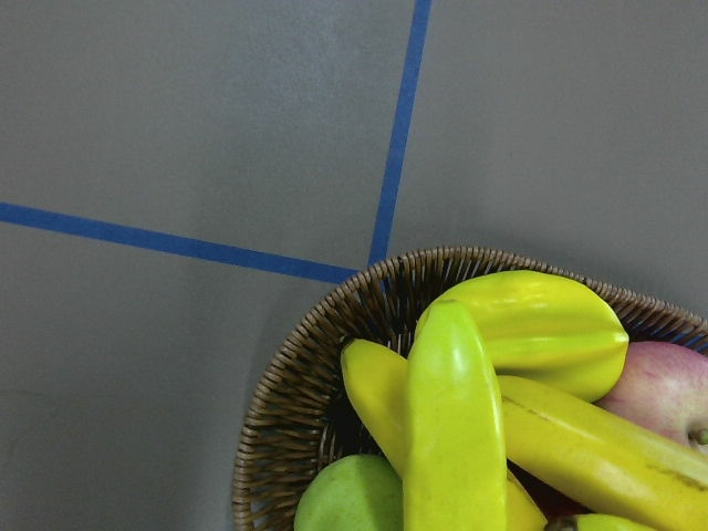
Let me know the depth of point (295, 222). 28.8 centimeters
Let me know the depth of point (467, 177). 30.9 centimeters
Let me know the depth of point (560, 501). 20.9 centimeters
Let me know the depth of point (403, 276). 25.8 centimeters
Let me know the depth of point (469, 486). 16.7 centimeters
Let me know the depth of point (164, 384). 26.9 centimeters
